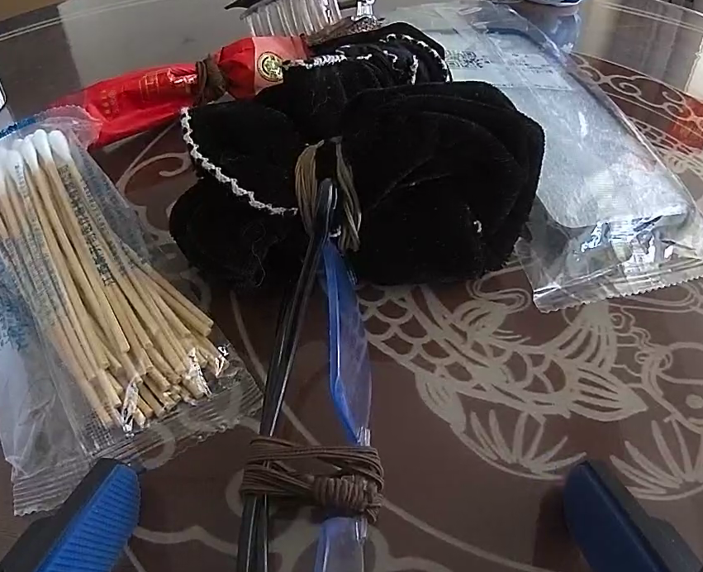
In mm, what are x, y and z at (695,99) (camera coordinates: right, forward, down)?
(203, 236, -114)

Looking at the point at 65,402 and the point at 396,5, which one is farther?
the point at 396,5

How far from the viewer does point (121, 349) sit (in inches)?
4.44

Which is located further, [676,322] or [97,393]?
[676,322]

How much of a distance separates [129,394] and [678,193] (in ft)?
0.626

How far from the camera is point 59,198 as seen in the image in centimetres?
13.4

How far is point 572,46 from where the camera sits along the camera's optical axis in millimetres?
263

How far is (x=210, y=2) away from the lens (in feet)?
1.009

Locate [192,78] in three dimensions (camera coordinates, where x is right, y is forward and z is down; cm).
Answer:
(-6.3, 18.5, -8.4)

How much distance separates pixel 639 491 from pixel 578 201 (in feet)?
0.298

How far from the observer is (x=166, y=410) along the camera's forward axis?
0.373 feet

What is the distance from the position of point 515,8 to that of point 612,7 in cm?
11.6

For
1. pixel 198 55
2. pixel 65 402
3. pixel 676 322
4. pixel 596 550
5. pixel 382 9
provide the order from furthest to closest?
pixel 382 9, pixel 198 55, pixel 676 322, pixel 65 402, pixel 596 550

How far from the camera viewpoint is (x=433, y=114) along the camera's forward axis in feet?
0.364

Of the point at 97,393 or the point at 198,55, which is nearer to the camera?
the point at 97,393

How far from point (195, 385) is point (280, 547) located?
0.142 ft

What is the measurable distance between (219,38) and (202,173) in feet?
0.613

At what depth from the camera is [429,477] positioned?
0.107m

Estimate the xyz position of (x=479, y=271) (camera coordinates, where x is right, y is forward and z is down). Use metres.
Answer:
(0.035, 0.136, -0.004)

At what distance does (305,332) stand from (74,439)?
65mm

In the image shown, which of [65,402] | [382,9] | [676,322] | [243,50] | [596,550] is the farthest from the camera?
[382,9]

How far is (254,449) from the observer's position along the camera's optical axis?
10.7 cm

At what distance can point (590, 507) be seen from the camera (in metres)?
0.088
